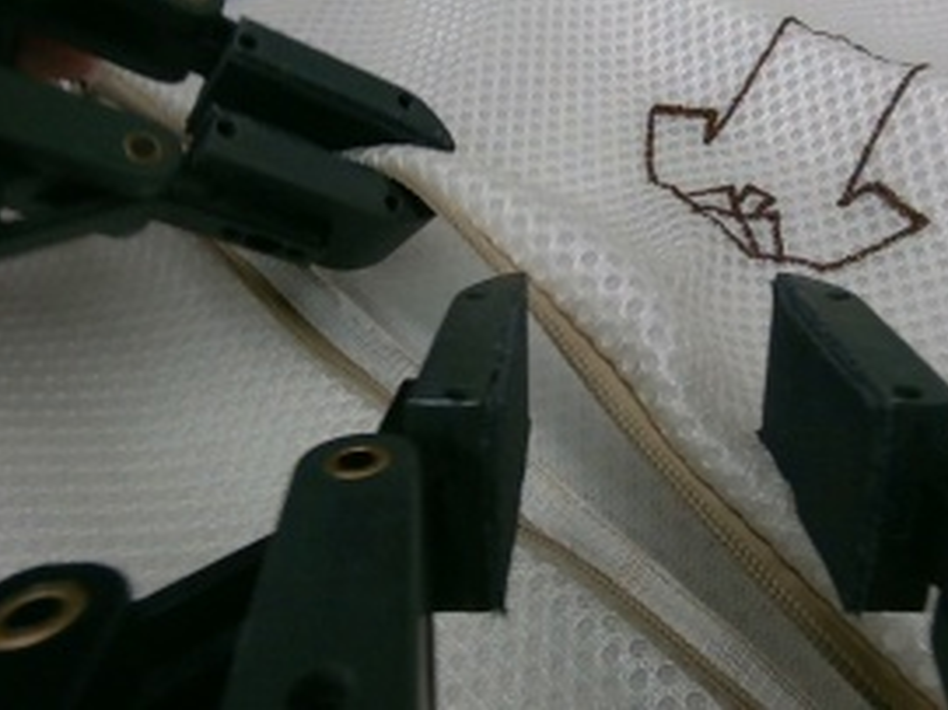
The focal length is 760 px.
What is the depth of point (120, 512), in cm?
11.2
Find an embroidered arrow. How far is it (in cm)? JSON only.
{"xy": [774, 225], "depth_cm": 15.1}
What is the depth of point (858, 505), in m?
0.073
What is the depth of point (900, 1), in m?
0.189
